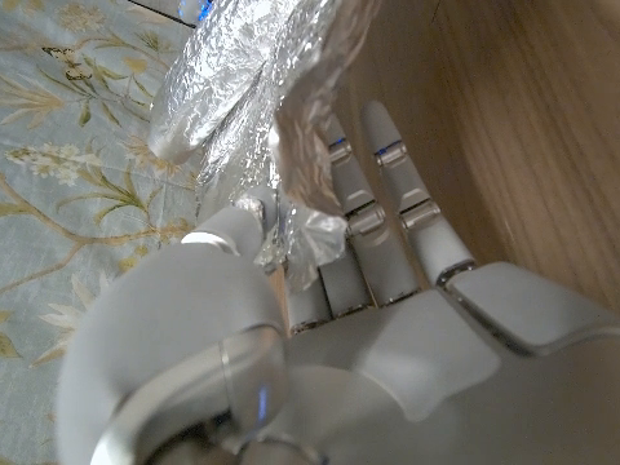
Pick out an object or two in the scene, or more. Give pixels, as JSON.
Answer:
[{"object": "foil", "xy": [255, 118]}]

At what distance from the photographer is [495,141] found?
0.609ft

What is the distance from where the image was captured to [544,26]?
170 mm

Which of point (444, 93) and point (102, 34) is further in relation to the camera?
point (102, 34)

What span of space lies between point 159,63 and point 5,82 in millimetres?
261

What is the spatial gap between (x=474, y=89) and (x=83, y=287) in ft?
1.621

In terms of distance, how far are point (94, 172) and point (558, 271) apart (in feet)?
1.947

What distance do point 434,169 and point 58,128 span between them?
0.579m

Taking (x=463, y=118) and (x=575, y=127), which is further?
(x=463, y=118)

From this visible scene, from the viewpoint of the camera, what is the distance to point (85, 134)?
50.4cm

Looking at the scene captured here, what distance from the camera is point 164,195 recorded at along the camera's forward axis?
20.61 inches

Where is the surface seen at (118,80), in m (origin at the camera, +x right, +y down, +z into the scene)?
(-0.377, -0.274, 0.587)

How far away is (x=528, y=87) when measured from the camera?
172 millimetres

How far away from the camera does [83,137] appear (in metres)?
0.498

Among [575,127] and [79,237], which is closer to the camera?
[575,127]

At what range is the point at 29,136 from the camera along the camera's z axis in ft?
1.495

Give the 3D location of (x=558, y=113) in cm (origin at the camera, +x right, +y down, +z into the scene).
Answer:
(13.8, -6.1, 15.7)

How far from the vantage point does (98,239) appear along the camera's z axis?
43.6 cm
